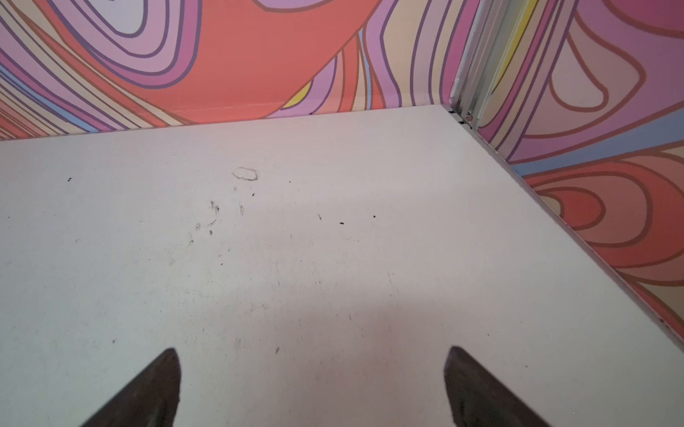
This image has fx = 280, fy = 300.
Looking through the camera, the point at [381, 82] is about 41.1 cm away.
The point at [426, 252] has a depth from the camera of 23.8 cm.
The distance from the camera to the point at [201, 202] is 25.8 cm.
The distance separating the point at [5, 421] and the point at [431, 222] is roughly 30.8 cm.
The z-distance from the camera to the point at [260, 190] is 27.3 cm.
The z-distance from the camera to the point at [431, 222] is 26.0 cm.
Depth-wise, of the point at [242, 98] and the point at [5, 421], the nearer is the point at [5, 421].
